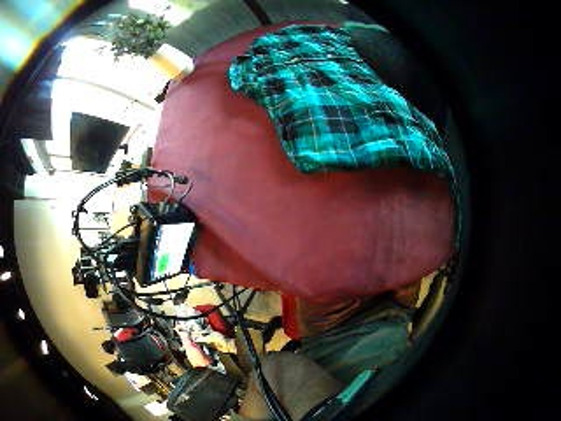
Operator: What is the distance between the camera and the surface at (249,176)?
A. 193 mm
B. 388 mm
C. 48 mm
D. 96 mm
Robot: A. 193 mm
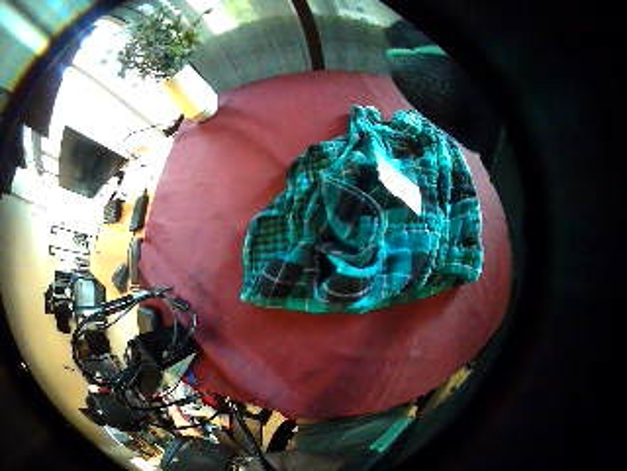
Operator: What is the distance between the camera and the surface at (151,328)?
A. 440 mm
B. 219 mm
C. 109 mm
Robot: B. 219 mm
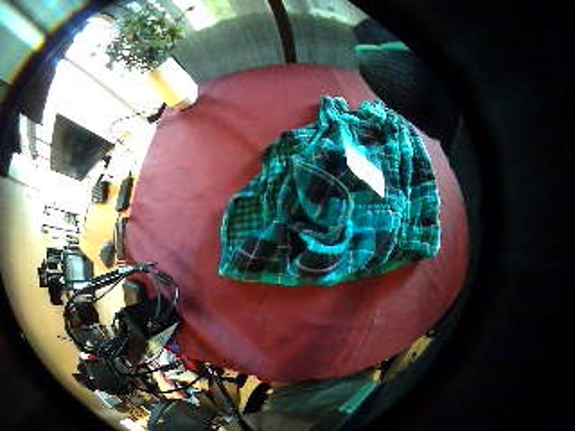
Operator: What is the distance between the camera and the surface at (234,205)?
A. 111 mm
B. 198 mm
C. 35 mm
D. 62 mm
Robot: B. 198 mm
